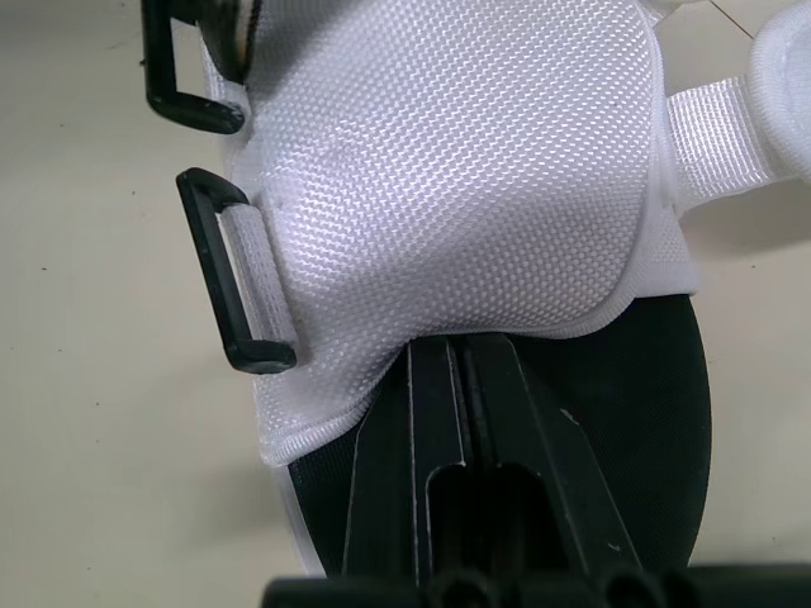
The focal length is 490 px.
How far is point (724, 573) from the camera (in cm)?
4.2
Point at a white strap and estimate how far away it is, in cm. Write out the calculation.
Position in the image: (725, 155)
Edges: (704, 86), (737, 193)
Apparent span = √((737 - 704)² + (193 - 86)²) = 112 px
Actual span ≈ 2.2 cm
Distance from the camera = focal length · actual span / apparent span = 490 · 2.2 / 112 = 9.6 cm
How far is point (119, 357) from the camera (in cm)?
11.0
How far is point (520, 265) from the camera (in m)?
0.082
